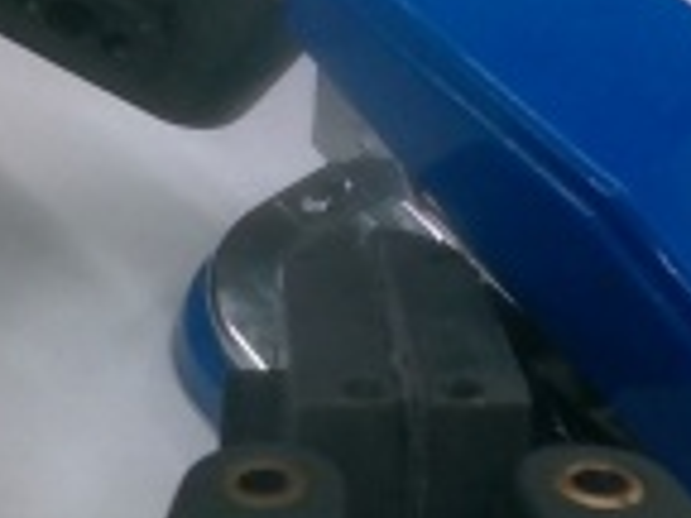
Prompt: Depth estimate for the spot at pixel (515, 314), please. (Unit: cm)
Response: 8.5 cm

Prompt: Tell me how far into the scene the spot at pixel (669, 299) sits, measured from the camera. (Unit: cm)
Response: 7.9 cm

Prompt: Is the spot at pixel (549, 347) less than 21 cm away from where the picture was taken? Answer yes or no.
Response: Yes

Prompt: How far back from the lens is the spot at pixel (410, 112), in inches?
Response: 3.6 in

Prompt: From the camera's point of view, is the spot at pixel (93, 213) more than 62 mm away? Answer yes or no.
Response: Yes

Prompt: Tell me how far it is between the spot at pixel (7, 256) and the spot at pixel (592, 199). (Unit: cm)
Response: 9.0 cm

